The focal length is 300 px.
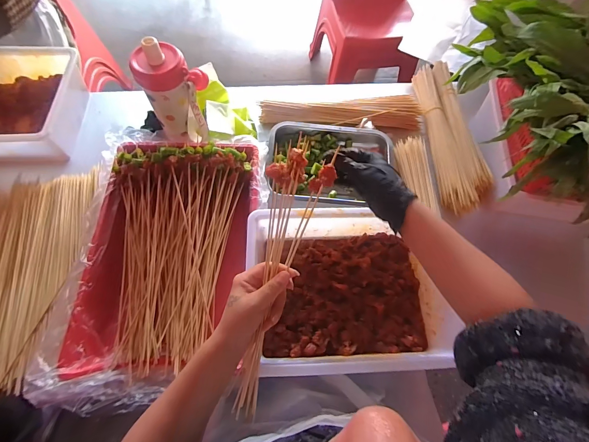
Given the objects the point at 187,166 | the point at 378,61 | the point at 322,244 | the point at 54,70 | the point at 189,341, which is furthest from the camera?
the point at 378,61

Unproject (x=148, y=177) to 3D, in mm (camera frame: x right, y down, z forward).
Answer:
(-244, -73, 499)

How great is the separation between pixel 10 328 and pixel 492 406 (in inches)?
25.70

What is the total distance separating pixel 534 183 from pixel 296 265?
16.95 inches

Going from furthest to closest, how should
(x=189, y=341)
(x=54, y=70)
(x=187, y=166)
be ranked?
1. (x=54, y=70)
2. (x=187, y=166)
3. (x=189, y=341)

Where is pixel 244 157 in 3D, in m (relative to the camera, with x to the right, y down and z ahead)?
(-0.090, -0.115, 0.538)

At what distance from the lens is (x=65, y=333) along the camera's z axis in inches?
16.52

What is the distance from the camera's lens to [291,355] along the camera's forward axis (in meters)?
0.455

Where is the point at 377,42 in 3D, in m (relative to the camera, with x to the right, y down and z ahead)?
(0.324, -0.698, 1.165)

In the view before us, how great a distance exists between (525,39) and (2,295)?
38.47 inches

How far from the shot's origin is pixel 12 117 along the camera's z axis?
2.085ft

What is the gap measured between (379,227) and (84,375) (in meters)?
0.497

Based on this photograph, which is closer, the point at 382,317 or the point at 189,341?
the point at 189,341

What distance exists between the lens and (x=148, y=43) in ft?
1.435

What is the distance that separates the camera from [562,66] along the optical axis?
489mm

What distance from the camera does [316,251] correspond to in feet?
1.744

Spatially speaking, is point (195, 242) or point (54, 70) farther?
point (54, 70)

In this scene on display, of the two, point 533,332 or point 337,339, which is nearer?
point 533,332

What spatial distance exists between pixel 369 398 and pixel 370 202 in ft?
1.101

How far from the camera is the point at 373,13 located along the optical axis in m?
1.299

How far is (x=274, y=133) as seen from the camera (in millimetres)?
622

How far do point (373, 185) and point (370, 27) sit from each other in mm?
1243

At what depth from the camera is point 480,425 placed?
0.288m
